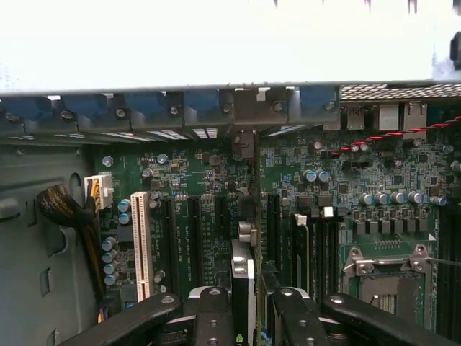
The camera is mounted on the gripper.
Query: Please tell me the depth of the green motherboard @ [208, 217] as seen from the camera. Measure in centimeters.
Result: approximately 22.4 centimeters
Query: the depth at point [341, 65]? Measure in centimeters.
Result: approximately 7.0 centimeters
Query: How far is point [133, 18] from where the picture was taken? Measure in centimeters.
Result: approximately 6.7 centimeters
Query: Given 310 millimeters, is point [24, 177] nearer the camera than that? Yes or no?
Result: yes
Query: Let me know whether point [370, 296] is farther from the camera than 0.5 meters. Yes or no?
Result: no
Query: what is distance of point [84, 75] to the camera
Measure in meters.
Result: approximately 0.068 meters
